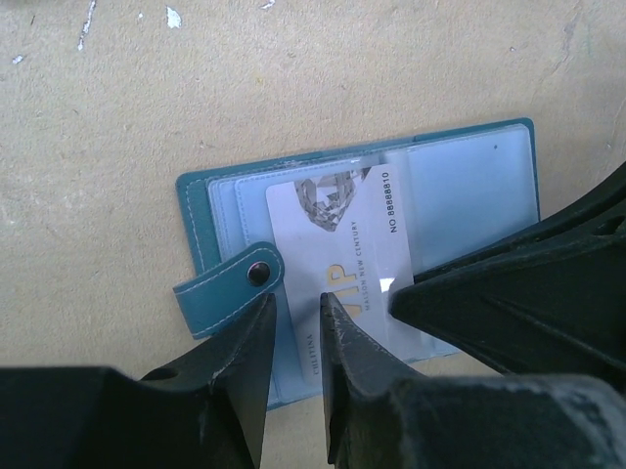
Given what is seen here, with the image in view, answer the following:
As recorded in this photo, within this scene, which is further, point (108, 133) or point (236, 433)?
point (108, 133)

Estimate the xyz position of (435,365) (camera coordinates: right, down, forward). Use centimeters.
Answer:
(5.8, 6.3, 18.5)

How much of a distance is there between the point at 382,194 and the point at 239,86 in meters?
0.071

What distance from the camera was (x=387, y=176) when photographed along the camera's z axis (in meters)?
0.154

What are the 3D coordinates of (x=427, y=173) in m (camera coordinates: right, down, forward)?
(0.047, -0.027, 0.161)

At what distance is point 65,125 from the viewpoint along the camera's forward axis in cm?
13.2

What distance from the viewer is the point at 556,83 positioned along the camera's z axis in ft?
0.623

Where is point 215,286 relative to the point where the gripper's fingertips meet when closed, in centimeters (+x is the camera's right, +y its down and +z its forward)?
(-2.9, -0.7, -0.8)

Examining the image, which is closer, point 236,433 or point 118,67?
point 236,433

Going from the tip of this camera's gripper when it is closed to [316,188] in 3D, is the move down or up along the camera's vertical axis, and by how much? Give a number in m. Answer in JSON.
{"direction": "up", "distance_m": 0.044}

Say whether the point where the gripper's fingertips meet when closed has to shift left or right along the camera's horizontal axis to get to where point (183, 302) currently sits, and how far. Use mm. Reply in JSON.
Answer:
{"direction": "left", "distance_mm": 41}

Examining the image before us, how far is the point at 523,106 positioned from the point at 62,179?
0.204 m

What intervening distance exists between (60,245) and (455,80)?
0.177 meters

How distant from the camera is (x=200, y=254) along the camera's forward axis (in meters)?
0.147

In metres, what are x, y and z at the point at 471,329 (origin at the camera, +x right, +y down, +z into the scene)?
(0.058, 0.035, 0.142)

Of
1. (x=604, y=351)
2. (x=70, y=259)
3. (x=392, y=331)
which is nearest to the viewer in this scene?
(x=604, y=351)

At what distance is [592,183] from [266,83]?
18.0 centimetres

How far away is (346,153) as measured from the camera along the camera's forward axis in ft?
0.525

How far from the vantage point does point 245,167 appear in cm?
15.0

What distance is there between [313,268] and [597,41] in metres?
0.189

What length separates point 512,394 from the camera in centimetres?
3.2

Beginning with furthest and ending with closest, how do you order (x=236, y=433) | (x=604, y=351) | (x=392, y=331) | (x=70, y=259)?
(x=392, y=331) → (x=70, y=259) → (x=604, y=351) → (x=236, y=433)

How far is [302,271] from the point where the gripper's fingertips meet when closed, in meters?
0.012

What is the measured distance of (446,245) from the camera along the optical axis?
167 mm

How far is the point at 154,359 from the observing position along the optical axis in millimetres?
149

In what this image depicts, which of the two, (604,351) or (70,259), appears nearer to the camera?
(604,351)
